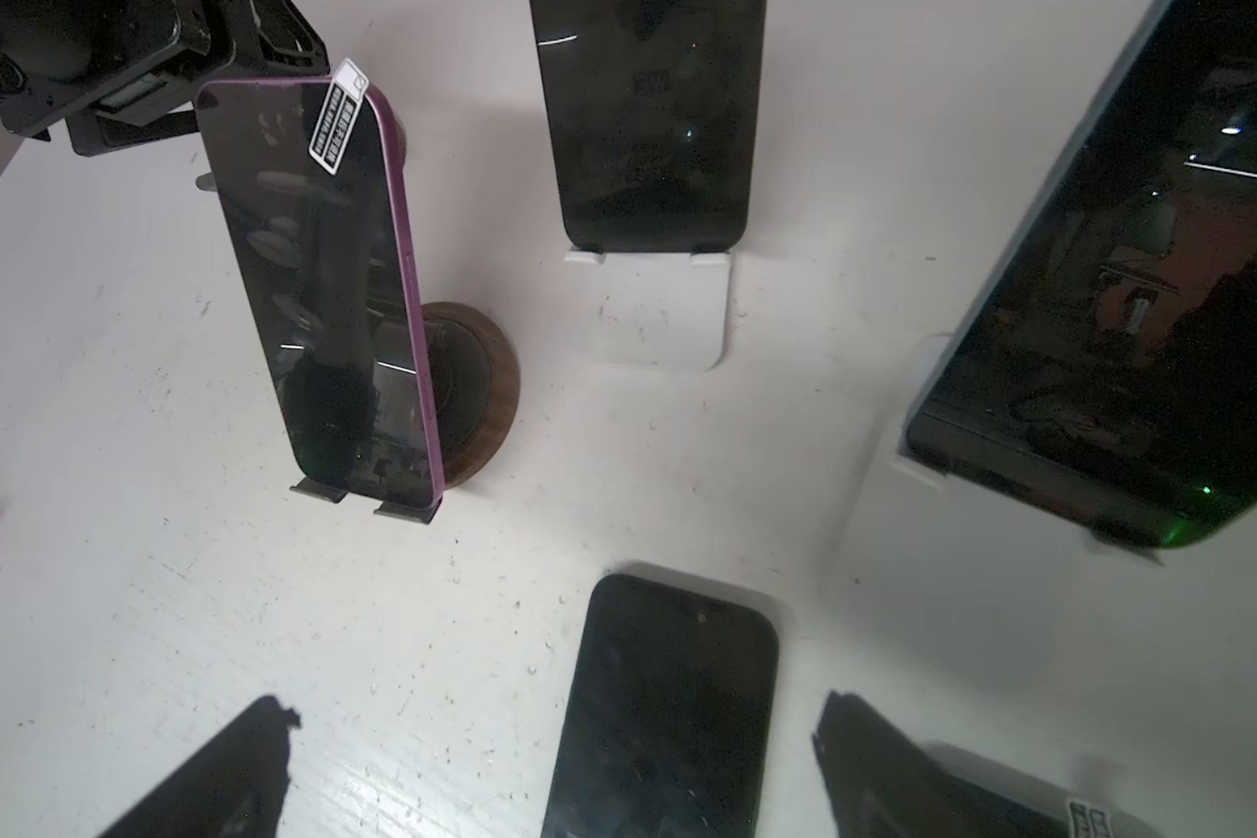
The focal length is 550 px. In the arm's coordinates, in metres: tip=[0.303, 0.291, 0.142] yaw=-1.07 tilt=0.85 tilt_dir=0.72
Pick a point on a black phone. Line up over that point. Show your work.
Black phone: at (645, 10)
Spot straight below the gripper: (640, 678)
Gap right in the image ≈ 0.023 m
Gap up in the image ≈ 0.179 m
Image right, in the arm's axes = (cos(yaw), sin(yaw)) = (cos(-1.07), sin(-1.07)) = (0.480, -0.877)
Image up, in the arm's axes = (-sin(yaw), cos(yaw)) = (0.877, 0.480)
Move = gap right · image right + gap up · image up = 0.023 · (0.480, -0.877) + 0.179 · (0.877, 0.480) = (0.168, 0.066) m
New position = tip + move = (0.303, 0.291) + (0.168, 0.066) = (0.471, 0.357) m
Length of the move = √(0.168² + 0.066²) = 0.180 m
Lined up before the move (within 0.02 m)? 0.180 ≥ 0.02, so no
